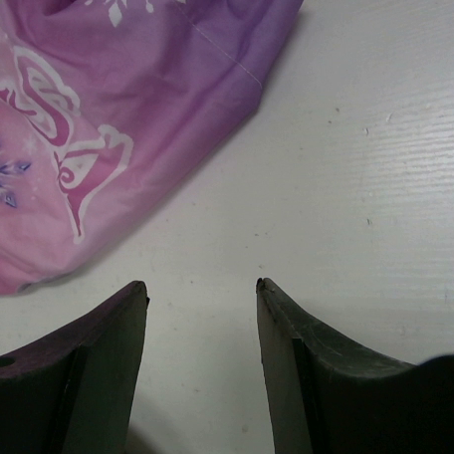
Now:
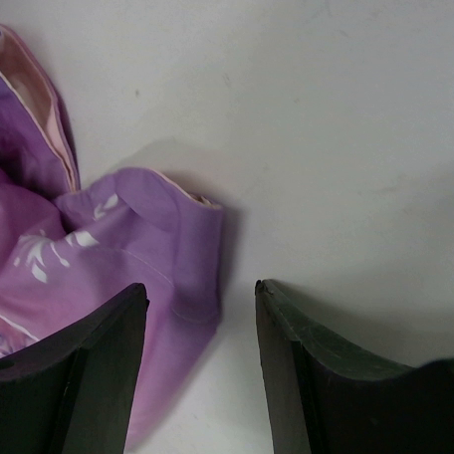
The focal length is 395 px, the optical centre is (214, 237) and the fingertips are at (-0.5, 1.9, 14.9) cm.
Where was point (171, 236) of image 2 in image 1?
[242, 22]
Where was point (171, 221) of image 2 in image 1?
[250, 5]
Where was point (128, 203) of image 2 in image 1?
out of view
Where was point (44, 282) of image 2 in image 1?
[114, 25]
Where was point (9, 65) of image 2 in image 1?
out of view
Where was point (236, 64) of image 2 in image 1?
out of view
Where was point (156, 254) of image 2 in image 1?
[222, 35]
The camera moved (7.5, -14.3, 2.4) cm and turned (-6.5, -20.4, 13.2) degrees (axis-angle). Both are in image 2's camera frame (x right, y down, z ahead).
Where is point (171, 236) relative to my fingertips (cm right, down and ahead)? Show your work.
In image 1: (242, 22)
Lens distortion: small
Without the rotation = (242, 22) rotated by (6.5, 20.4, -13.2) degrees = (334, -78)
Shift in y = -78 - 236 = -314 px
Pixels from centre = -78 - 237 = -315 px
Depth = (focal length * move down - pixels from centre * move ahead) / shift = (395 * (-14.3) - (-315) * 2.4) / (-314) = (-5648.5 - (-756)) / (-314) = -4892.5 / (-314) = 15.6 cm
Right of the camera = (x - centre x) * depth / focal length = (171 - 214) * 15.6 / 395 = -1.7 cm
Down from the camera = (y - centre y) * depth / focal length = (236 - 237) * 15.6 / 395 = 0.0 cm
Offset = (right, down, depth) - fingertips = (-1.7, 0.0, 15.6) - (-0.5, 1.9, 14.9) = (-1.2, -1.9, 0.7) cm
Would closing now pinch that exact spot? no
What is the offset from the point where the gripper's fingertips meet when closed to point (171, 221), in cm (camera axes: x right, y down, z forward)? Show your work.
In image 1: (250, 5)
Lens distortion: small
Without the rotation = (250, 5) rotated by (6.5, 20.4, -13.2) degrees = (339, -102)
Shift in y = -102 - 221 = -323 px
Pixels from centre = -102 - 237 = -339 px
Depth = (focal length * move down - pixels from centre * move ahead) / shift = (395 * (-14.3) - (-339) * 2.4) / (-323) = (-5648.5 - (-813.6)) / (-323) = -4834.9 / (-323) = 15.0 cm
Right of the camera = (x - centre x) * depth / focal length = (171 - 214) * 15.0 / 395 = -1.6 cm
Down from the camera = (y - centre y) * depth / focal length = (221 - 237) * 15.0 / 395 = -0.6 cm
Offset = (right, down, depth) - fingertips = (-1.6, -0.6, 15.0) - (-0.5, 1.9, 14.9) = (-1.1, -2.5, 0.1) cm
Would closing now pinch that exact spot? no
